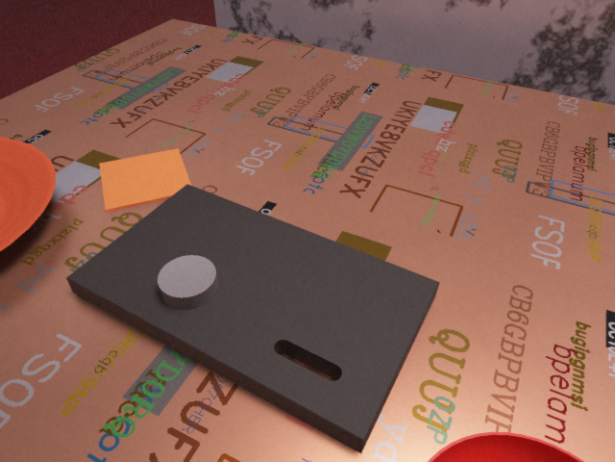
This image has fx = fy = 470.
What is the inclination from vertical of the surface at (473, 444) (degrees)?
11
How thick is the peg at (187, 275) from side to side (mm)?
33
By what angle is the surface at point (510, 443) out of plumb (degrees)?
11
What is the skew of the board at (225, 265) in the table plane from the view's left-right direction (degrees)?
30
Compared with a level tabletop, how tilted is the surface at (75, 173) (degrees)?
0
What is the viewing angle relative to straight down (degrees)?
48
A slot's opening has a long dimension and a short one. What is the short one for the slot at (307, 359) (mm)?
10
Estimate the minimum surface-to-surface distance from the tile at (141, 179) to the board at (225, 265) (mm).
5
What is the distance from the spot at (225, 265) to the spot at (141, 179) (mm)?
135
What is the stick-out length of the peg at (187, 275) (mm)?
11
